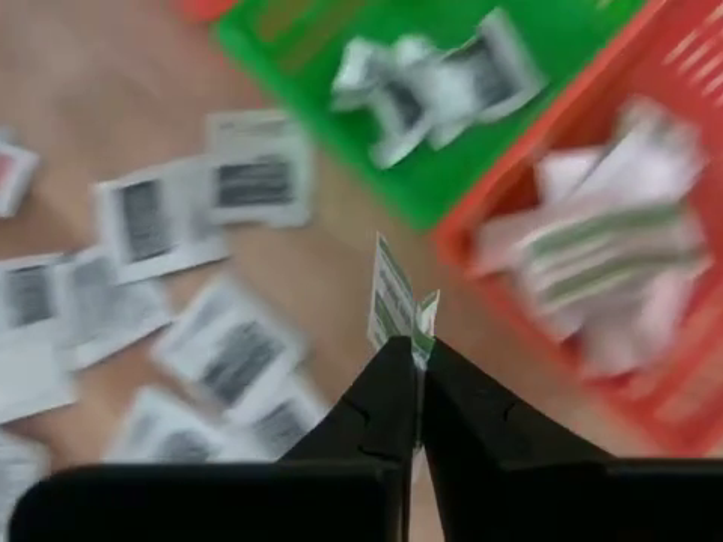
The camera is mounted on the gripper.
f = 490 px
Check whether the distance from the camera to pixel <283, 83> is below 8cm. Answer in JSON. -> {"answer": false}
